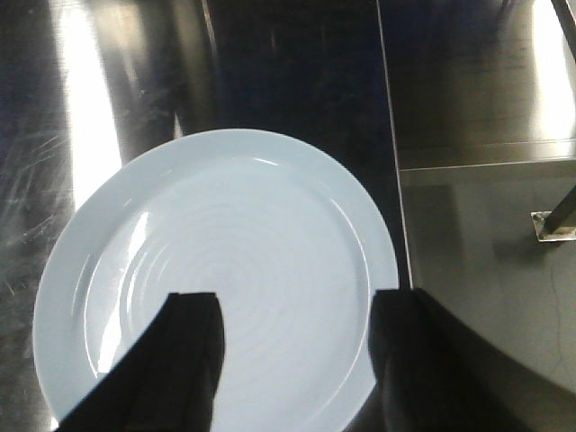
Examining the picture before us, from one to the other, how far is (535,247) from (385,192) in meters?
0.977

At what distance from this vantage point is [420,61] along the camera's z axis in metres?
0.876

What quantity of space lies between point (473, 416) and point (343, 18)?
1.040 feet

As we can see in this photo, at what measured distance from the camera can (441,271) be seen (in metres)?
1.090

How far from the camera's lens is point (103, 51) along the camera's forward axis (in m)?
0.353

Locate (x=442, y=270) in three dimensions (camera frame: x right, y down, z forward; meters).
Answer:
(0.367, 0.164, 1.091)

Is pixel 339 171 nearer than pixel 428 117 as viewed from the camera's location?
Yes

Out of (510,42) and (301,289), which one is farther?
(510,42)

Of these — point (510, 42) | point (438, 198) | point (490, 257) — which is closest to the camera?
point (510, 42)

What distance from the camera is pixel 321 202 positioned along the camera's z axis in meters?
0.254

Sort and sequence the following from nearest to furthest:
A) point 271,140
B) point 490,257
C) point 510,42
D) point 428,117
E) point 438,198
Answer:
point 271,140
point 428,117
point 510,42
point 490,257
point 438,198

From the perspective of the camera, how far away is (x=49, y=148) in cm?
31.0

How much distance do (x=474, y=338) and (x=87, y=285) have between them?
21.6cm

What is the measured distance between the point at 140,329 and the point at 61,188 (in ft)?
0.394

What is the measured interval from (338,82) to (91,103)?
179 mm

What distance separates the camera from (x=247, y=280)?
23.6 centimetres

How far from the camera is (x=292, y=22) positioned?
13.45 inches

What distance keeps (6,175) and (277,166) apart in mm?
188

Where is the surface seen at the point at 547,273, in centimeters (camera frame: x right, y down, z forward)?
(59.0, 16.2, 104.2)

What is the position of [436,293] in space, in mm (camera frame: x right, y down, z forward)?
(342, 214, 1060)

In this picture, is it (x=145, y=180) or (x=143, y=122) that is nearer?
(x=145, y=180)

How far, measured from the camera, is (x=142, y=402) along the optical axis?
2.85 inches

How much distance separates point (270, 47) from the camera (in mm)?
331
